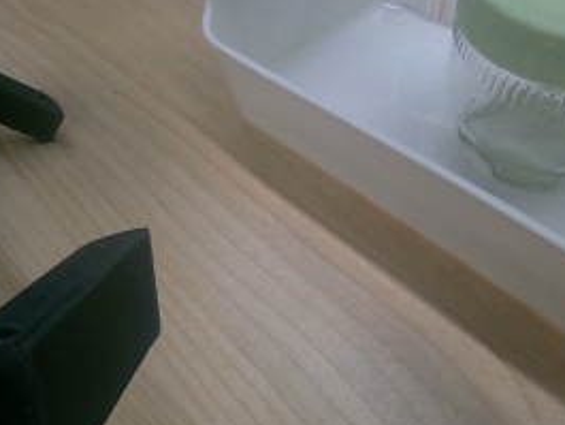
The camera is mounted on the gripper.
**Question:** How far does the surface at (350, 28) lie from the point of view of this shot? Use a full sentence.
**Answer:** The range from the camera to the surface at (350, 28) is 25.4 centimeters.

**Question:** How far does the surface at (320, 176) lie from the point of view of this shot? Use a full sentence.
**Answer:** The range from the camera to the surface at (320, 176) is 20.1 centimeters.

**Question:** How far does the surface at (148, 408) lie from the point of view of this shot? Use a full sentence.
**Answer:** The range from the camera to the surface at (148, 408) is 15.4 centimeters.

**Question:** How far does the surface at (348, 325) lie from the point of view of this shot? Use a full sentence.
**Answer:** The range from the camera to the surface at (348, 325) is 15.9 centimeters.

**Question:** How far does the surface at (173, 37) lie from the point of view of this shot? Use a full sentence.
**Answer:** The range from the camera to the surface at (173, 37) is 28.2 centimeters.

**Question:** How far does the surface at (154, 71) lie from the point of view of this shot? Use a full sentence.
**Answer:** The range from the camera to the surface at (154, 71) is 26.4 centimeters.

